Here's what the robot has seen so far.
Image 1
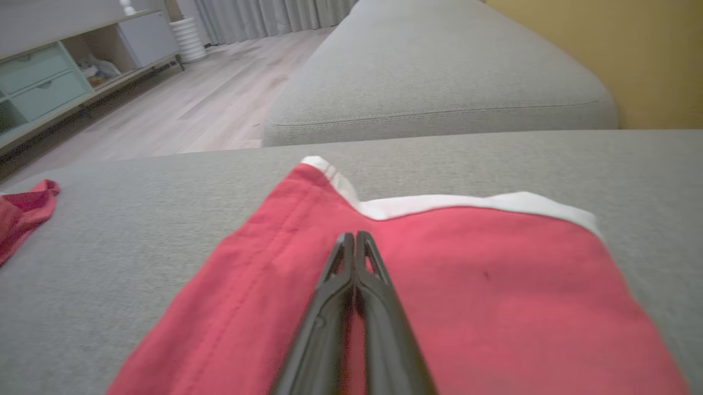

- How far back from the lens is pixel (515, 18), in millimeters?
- ~754 mm.
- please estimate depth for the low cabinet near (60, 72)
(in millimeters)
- ~1515 mm.
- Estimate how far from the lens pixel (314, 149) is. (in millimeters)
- ~259 mm.
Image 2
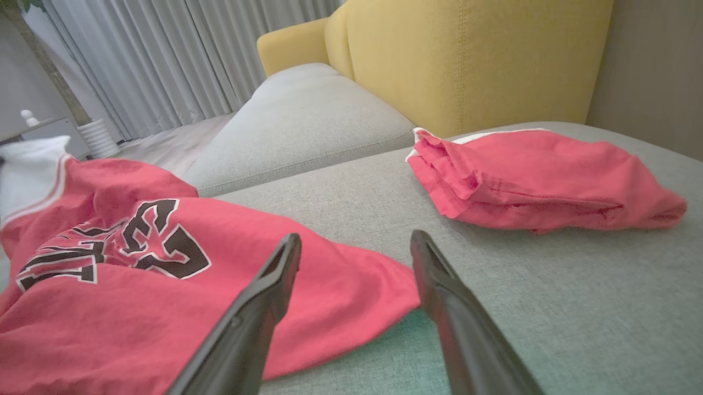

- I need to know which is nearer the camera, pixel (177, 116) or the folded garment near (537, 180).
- The folded garment near (537, 180).
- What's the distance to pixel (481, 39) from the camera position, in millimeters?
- ~430 mm.
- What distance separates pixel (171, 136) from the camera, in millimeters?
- ~2870 mm.
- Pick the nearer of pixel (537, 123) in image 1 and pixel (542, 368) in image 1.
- Pixel (542, 368) in image 1.
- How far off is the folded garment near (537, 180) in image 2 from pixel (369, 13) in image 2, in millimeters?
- ~940 mm.
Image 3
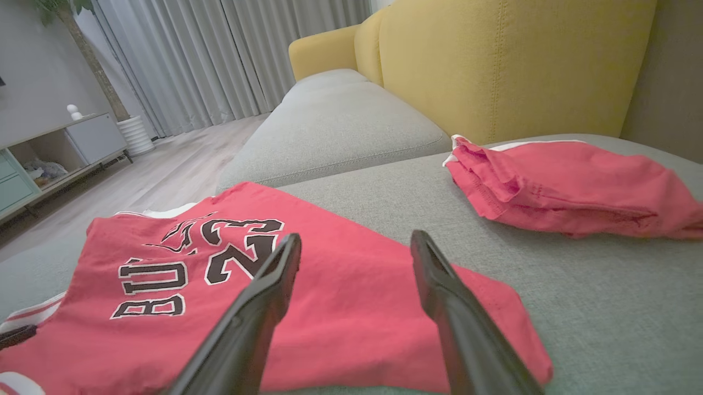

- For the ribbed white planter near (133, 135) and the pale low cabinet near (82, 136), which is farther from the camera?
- The ribbed white planter.
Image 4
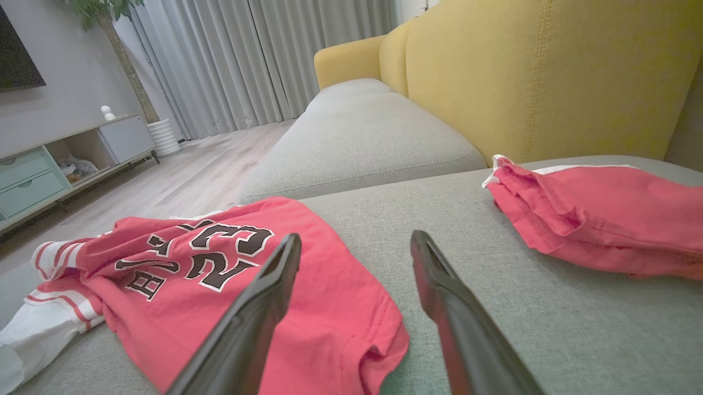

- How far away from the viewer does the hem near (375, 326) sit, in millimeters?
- ~172 mm.
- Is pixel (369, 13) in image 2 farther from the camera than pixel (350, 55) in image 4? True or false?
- False.
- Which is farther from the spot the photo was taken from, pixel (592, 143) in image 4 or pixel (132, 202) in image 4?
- Pixel (132, 202) in image 4.
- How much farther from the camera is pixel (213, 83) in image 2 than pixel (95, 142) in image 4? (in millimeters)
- 1011 mm.
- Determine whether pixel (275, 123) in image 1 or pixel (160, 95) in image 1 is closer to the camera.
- Pixel (275, 123) in image 1.
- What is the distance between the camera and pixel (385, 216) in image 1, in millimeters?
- ~142 mm.
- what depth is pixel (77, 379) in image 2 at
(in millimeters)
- ~146 mm.
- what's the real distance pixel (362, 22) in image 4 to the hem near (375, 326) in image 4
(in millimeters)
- ~3667 mm.
